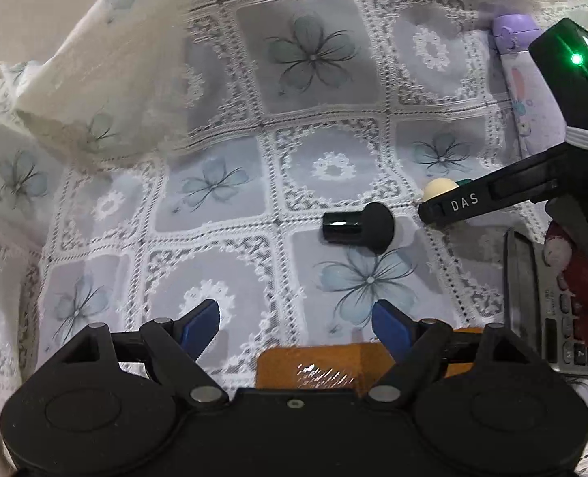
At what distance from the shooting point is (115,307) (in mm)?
208

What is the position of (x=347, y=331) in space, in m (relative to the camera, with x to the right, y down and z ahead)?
(0.036, 0.062, 0.195)

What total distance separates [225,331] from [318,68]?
0.223 meters

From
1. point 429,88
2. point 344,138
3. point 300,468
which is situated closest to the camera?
point 300,468

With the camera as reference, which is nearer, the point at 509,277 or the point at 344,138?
the point at 509,277

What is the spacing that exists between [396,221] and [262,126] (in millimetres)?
157

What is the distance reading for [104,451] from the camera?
37 mm

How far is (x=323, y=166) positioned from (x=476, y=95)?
18.4 centimetres

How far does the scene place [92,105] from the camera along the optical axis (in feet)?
0.725

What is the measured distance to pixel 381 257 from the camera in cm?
23.0

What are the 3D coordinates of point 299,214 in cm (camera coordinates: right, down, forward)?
(0.4, -2.1, 26.1)

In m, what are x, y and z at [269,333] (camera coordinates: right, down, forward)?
(-0.017, 0.064, 0.197)

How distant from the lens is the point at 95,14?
14.8 cm

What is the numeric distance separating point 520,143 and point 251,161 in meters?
0.307

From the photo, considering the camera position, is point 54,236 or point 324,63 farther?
point 54,236

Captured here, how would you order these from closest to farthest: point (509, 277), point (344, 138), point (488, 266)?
point (509, 277) → point (488, 266) → point (344, 138)

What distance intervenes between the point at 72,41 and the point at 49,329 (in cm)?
24.7

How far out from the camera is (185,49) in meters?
0.213

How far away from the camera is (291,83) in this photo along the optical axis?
0.244m

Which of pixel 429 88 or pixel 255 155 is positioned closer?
pixel 429 88

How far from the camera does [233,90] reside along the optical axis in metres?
0.250

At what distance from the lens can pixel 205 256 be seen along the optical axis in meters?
0.239

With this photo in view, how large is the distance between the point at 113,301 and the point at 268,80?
23.1 cm
